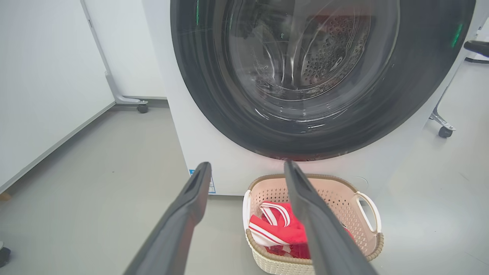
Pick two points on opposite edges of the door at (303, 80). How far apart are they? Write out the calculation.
True span ≈ 44.4 cm
Edge pixels: (183, 80), (442, 80)
Apparent span = 442 - 183 = 259 px
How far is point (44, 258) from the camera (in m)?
0.434
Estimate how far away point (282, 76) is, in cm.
40.7
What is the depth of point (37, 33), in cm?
56.8
